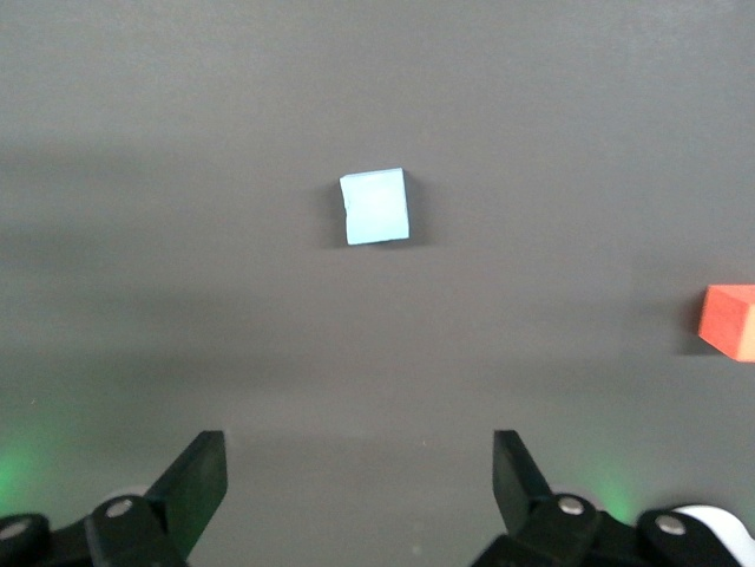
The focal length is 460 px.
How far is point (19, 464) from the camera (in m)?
0.587
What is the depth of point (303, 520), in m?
0.605
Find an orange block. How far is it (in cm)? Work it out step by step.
Position in the image: (727, 325)
Endpoints: (726, 285), (726, 354)
Size in pixels = 354 − 285 = 69 px
Physical size ≈ 7.4 cm
Depth = focal length × physical size / size in pixels = 460 × 7.4 / 69 = 49.3 cm
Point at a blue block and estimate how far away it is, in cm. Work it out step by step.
Position in the image: (373, 194)
Endpoints: (371, 171), (379, 241)
Size in pixels = √((379 − 371)² + (241 − 171)²) = 70 px
Physical size ≈ 6.5 cm
Depth = focal length × physical size / size in pixels = 460 × 6.5 / 70 = 42.7 cm
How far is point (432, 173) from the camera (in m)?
0.471
